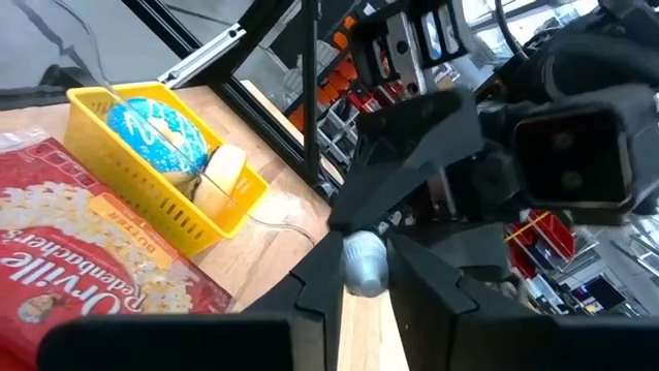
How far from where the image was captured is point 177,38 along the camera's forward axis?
1.735 feet

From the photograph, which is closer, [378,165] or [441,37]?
[378,165]

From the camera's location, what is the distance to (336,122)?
2155mm

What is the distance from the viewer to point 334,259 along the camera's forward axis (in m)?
0.08

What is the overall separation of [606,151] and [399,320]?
11.9 cm

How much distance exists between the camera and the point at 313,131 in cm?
55.3

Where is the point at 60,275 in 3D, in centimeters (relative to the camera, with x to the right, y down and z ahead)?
(-12.8, 4.3, 15.7)

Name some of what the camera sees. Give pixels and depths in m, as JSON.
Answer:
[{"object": "blue-iced doughnut", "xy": [154, 130], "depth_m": 0.252}, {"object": "red popcorn packet", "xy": [81, 271], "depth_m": 0.165}, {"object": "pale bun", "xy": [223, 164], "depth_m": 0.277}]

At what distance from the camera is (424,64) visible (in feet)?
0.53

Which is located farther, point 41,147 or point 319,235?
point 319,235

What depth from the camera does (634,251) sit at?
13.906 feet

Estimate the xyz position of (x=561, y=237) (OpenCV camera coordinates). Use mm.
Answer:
(2941, 655, 4169)

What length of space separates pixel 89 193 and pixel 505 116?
23.8cm

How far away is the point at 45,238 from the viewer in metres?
0.16

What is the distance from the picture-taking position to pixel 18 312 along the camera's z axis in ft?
0.45

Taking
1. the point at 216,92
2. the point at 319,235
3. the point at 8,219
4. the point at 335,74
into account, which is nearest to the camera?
the point at 8,219

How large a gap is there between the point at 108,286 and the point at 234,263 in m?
0.15

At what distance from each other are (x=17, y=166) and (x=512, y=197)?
0.859 ft
